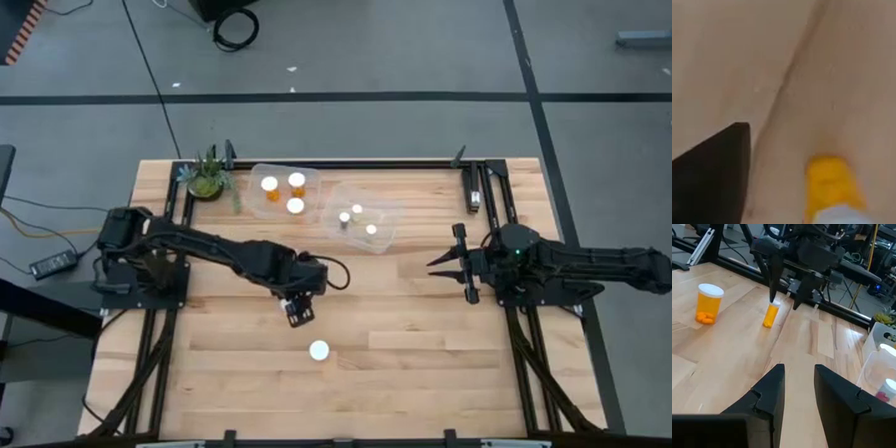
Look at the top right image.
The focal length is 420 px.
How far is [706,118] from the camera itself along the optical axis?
0.183m

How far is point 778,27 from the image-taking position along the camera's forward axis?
17.4cm

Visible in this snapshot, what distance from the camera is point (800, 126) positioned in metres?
0.184

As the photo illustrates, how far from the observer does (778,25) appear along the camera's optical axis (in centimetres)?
17.4

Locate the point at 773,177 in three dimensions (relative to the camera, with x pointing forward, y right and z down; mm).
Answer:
(190, -4, 29)

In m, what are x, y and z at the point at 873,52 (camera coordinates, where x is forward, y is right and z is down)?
(0.176, 0.039, -0.026)

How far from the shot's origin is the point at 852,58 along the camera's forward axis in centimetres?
17.7

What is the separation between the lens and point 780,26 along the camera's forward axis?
174mm

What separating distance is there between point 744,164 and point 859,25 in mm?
95

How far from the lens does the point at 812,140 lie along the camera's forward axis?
18.5 cm

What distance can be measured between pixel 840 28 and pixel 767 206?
0.281 ft

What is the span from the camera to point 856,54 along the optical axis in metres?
0.176

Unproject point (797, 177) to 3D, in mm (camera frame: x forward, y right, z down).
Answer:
(189, 6, 29)

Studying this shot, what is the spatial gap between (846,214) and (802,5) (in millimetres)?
88

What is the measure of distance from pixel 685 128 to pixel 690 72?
24 millimetres

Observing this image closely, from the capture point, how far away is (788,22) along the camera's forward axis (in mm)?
173

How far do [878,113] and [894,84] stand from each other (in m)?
0.015
